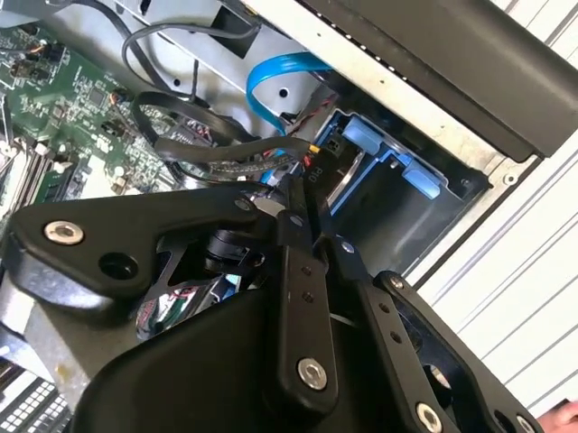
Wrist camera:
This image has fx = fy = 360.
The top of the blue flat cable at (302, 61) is 0.155 metres above the table.
